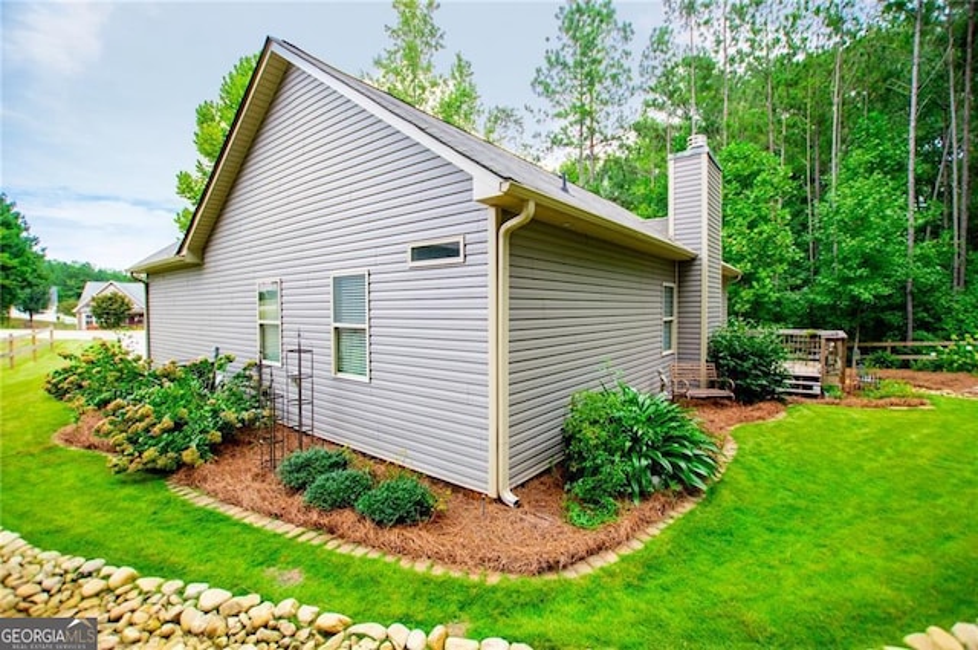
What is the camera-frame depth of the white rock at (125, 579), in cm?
304.5
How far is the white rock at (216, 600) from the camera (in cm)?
281.2
